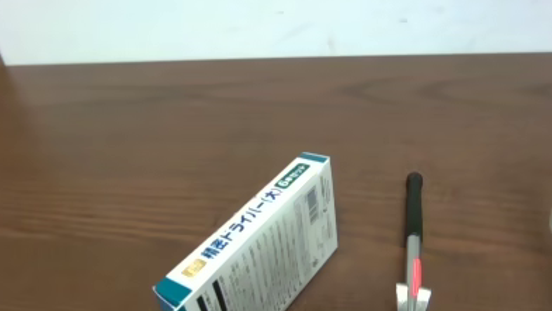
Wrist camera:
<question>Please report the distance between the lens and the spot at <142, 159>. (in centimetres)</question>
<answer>45</answer>
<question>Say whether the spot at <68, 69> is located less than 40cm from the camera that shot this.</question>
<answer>No</answer>
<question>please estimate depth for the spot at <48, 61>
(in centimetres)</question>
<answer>69</answer>
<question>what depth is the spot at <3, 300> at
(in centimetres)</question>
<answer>31</answer>
